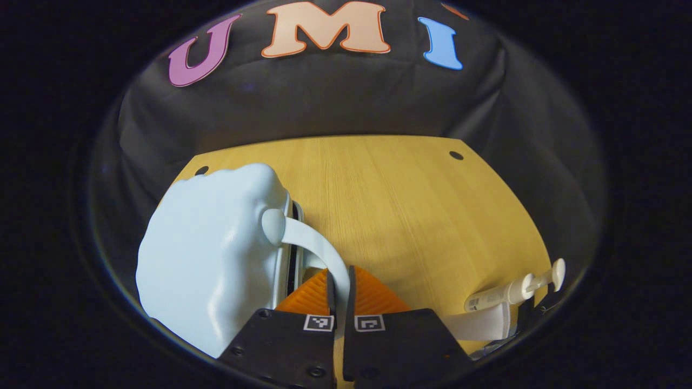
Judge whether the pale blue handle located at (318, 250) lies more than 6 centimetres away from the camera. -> yes
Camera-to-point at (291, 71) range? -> 32.5 centimetres
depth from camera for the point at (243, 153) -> 47.7 centimetres
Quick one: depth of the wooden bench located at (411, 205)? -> 33.8 centimetres
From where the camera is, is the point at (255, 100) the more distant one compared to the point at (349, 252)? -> yes
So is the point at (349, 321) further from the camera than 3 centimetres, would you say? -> yes
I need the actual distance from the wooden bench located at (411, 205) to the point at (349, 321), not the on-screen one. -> 30.9 centimetres
